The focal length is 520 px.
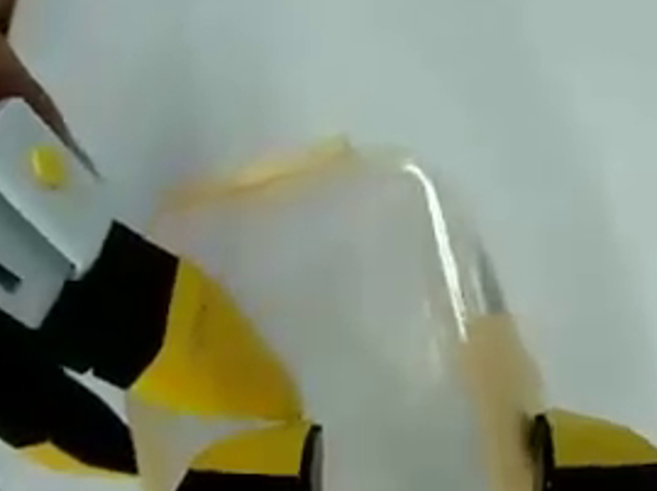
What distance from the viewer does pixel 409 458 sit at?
19.1 centimetres

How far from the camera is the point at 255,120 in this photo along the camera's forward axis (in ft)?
0.82

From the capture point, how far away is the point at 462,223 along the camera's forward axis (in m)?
0.20

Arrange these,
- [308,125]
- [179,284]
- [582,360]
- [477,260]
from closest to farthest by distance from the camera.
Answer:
1. [179,284]
2. [582,360]
3. [477,260]
4. [308,125]

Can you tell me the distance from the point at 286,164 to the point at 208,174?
44mm

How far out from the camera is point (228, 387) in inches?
4.26

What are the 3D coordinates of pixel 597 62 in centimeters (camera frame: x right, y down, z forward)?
(11.7, -7.9, 19.4)

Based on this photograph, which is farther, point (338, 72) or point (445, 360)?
point (338, 72)

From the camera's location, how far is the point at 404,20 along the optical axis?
233 mm

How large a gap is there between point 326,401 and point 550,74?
0.17 metres

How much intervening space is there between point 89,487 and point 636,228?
0.30 meters

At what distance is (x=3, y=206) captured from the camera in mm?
72

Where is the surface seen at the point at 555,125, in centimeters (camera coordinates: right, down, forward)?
(9.4, -4.9, 19.6)

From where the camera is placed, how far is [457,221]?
0.666 ft

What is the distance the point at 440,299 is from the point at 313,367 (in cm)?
6.0

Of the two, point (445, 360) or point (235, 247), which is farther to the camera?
point (235, 247)

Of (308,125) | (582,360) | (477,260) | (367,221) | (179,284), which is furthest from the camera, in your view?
(308,125)

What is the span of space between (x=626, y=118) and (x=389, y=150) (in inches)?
4.09

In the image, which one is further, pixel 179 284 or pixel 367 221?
pixel 367 221

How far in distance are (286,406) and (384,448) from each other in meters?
0.09

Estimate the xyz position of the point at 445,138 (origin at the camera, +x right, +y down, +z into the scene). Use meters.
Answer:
(0.050, -0.046, 0.213)

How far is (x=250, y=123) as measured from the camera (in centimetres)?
25.1

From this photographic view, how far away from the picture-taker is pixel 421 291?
203 mm
